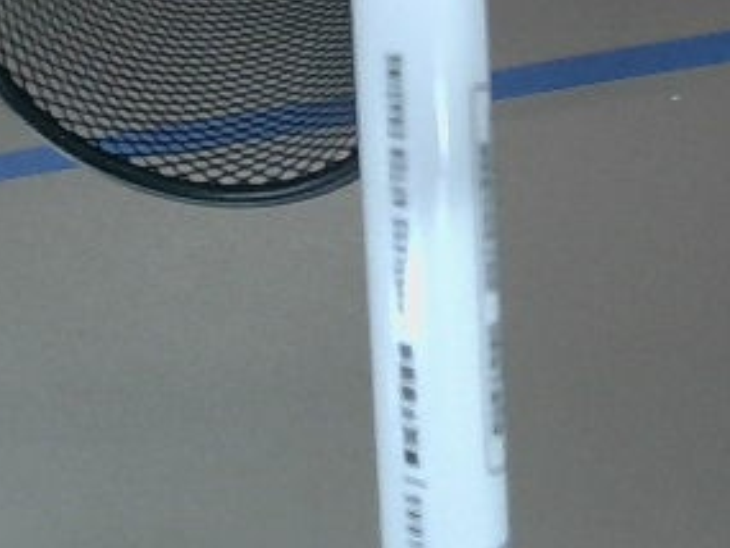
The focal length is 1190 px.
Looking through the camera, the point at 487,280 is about 12.0 cm away.
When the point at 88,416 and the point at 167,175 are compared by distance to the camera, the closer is the point at 167,175.
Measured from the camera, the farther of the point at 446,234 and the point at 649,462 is the point at 649,462.
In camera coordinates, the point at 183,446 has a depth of 47.9 cm.
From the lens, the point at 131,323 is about 42.9 cm away.
